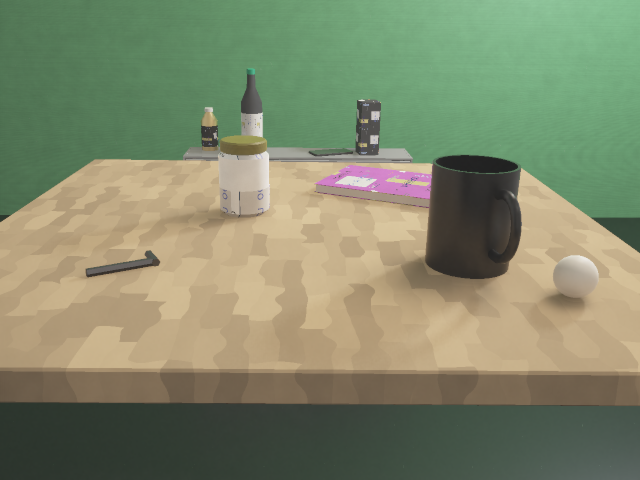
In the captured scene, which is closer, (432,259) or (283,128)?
(432,259)

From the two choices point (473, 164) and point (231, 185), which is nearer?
point (473, 164)

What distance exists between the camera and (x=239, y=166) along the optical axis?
777mm

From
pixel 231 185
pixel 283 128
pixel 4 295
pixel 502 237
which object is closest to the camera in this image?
pixel 4 295

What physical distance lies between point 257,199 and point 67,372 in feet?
1.266

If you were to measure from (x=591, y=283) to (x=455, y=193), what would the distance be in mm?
148

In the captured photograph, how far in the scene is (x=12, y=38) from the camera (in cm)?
294.1

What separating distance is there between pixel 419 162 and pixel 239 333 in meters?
2.807

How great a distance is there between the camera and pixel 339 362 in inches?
18.59

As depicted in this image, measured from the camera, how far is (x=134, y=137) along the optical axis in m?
3.118

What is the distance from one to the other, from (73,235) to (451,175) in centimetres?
43.7

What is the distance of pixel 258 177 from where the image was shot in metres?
0.790

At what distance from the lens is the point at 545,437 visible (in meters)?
1.578

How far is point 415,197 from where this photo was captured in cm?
86.4

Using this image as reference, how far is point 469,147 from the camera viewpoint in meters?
3.202

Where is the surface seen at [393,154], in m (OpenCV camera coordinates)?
(0.273, -0.318, 2.331)

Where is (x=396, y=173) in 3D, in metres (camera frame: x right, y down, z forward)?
(0.121, -0.105, 0.992)

